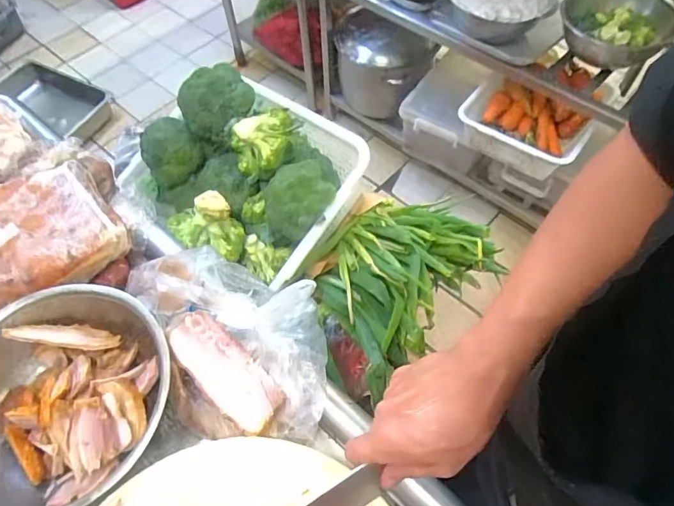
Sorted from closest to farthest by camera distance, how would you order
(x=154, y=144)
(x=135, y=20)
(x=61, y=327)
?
(x=61, y=327), (x=154, y=144), (x=135, y=20)

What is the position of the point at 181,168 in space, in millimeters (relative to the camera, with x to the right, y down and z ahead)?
(-283, -153, 850)

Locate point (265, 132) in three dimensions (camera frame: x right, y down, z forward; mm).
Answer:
(-116, -195, 762)

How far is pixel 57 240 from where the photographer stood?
0.565m

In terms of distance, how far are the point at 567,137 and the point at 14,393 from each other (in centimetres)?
145.8

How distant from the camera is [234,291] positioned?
582 mm

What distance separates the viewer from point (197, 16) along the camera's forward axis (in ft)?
7.398

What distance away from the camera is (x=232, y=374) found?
51.1 cm

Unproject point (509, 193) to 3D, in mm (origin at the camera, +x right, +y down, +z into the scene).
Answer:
(581, -199, 1566)

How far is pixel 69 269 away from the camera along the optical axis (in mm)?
567

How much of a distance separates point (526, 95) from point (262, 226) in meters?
1.027

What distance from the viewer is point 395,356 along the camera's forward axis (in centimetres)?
67.7

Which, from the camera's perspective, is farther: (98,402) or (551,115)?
(551,115)

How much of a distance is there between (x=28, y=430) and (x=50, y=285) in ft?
0.556

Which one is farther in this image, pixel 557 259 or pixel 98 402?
pixel 98 402

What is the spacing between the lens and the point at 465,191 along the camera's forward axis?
1713mm

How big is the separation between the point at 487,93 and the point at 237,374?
1133 millimetres

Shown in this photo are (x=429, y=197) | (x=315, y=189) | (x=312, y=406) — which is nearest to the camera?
(x=312, y=406)

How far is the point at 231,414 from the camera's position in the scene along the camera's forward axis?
49.5 centimetres

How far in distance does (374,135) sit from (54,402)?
5.023 feet

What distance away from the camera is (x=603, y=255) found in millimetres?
329

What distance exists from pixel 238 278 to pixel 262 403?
16.1 centimetres

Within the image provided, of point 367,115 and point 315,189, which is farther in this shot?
point 367,115
